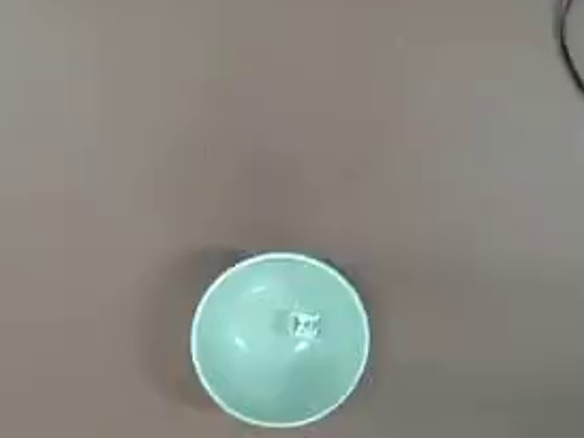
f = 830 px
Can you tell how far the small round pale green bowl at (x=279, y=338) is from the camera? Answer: In this image, the depth of the small round pale green bowl at (x=279, y=338) is roughly 23.8 inches.
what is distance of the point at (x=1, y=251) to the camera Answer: From where the picture was taken, the point at (x=1, y=251) is about 23.1 inches away.
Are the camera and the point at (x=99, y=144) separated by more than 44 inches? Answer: No
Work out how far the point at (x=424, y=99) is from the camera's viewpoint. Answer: The point at (x=424, y=99) sits 24.4 inches from the camera.
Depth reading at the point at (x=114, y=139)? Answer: The scene depth at the point at (x=114, y=139) is 23.3 inches.
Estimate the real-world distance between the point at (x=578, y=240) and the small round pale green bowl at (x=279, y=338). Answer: The 3D distance between the point at (x=578, y=240) and the small round pale green bowl at (x=279, y=338) comes to 9.1 inches.
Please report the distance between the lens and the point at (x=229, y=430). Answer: Along the camera's viewing axis, the point at (x=229, y=430) is 24.3 inches out.
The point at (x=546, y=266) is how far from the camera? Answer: The point at (x=546, y=266) appears at a camera distance of 25.2 inches.
